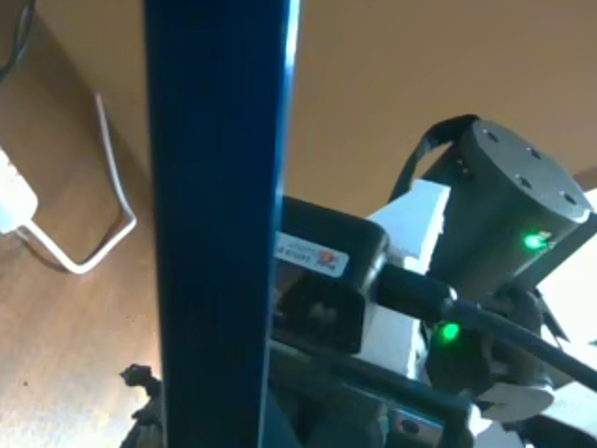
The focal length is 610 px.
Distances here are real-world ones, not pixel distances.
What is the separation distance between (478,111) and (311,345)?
818mm

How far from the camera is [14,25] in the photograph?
0.786 meters

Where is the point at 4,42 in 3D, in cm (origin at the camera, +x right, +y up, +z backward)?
(-38.3, 23.7, -74.3)

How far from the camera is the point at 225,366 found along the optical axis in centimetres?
6.0

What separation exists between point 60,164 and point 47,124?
0.059m

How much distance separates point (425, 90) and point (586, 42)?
231 millimetres

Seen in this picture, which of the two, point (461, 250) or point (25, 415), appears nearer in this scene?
point (461, 250)

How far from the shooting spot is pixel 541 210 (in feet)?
0.767

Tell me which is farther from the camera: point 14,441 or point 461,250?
point 14,441

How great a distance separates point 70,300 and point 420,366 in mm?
486

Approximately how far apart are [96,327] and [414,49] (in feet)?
1.960

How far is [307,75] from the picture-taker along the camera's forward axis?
0.928 m

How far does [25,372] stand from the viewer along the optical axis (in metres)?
0.529

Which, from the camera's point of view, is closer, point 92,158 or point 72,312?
point 72,312

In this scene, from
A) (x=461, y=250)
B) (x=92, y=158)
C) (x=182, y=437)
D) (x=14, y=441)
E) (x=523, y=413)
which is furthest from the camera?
(x=92, y=158)

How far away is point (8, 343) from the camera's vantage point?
522 millimetres

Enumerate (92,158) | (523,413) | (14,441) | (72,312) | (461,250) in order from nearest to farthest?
(461,250), (523,413), (14,441), (72,312), (92,158)

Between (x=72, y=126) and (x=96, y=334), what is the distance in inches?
12.69

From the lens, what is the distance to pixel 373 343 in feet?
0.712

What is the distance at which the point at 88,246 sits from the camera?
28.55 inches

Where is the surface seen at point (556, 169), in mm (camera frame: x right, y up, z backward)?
(107, 23, -269)

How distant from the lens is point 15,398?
503mm

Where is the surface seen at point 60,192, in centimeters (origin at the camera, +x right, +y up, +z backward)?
(-29.2, 3.9, -71.7)
